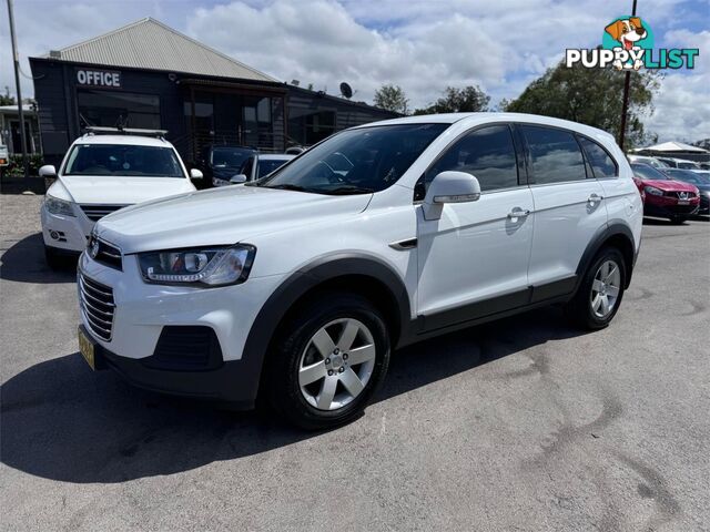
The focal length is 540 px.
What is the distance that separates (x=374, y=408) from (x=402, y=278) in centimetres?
84

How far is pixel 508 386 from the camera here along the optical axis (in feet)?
11.9

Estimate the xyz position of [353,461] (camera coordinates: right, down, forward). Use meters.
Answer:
(-0.01, 1.00, 2.74)

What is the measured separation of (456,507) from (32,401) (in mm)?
2611

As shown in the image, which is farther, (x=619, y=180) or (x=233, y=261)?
(x=619, y=180)

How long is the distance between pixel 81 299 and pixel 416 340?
203 centimetres

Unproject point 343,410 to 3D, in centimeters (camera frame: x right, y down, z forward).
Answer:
(-7, 82, 303)

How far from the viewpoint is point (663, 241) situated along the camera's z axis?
35.7 feet

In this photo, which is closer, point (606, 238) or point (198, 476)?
point (198, 476)

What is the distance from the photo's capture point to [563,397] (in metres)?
3.48

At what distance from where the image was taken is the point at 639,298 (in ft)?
19.9

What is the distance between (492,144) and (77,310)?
13.3 ft

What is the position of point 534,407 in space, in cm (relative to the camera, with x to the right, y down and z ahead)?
(111, 88, 333)

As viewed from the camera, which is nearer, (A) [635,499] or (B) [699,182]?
(A) [635,499]

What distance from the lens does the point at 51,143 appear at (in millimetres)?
18031

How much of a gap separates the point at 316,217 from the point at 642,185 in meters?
13.5

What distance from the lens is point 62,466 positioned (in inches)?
104

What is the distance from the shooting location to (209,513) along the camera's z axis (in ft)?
7.65

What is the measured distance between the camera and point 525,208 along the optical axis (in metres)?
3.79

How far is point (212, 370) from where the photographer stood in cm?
259

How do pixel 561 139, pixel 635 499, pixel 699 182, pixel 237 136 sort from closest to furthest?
pixel 635 499 → pixel 561 139 → pixel 699 182 → pixel 237 136

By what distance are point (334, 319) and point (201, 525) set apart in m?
1.16

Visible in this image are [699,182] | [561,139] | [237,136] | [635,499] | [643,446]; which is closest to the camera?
[635,499]
